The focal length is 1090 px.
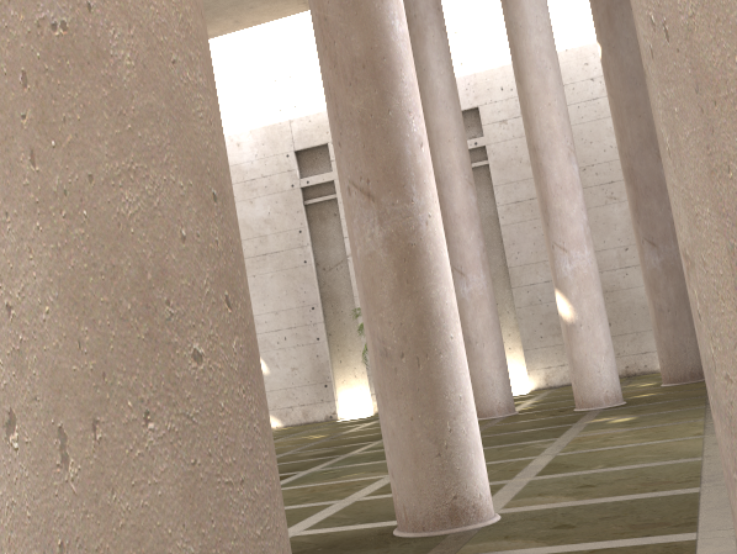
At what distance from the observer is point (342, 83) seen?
904 centimetres

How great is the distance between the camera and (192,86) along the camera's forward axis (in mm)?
2637

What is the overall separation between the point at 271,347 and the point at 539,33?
13392mm

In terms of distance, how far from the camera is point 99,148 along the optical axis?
7.96 ft

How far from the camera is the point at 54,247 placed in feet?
7.80

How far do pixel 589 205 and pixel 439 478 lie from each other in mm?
19605

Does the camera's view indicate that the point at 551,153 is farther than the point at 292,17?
No

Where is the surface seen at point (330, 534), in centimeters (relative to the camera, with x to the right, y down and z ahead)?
(-33, 225, 953)

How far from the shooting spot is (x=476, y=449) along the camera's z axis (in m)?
8.91

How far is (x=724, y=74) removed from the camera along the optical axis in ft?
9.16

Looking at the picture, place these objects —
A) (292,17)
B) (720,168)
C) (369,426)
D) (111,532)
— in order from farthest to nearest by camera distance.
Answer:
1. (292,17)
2. (369,426)
3. (720,168)
4. (111,532)

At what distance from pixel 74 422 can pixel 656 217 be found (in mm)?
20460

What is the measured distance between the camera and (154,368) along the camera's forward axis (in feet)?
7.90

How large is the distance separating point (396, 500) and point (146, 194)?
6.85m

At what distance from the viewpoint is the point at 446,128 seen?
20979 mm

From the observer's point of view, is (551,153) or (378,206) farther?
(551,153)

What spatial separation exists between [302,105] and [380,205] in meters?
21.3

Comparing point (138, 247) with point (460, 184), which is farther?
point (460, 184)

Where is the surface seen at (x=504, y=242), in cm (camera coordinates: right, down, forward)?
(343, -87, 2800)

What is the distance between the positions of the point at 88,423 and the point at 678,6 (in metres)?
1.81

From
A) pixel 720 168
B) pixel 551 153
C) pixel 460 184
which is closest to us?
pixel 720 168

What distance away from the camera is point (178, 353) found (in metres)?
2.44

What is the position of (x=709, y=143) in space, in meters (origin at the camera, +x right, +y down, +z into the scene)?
(0.86, -0.34, 2.84)
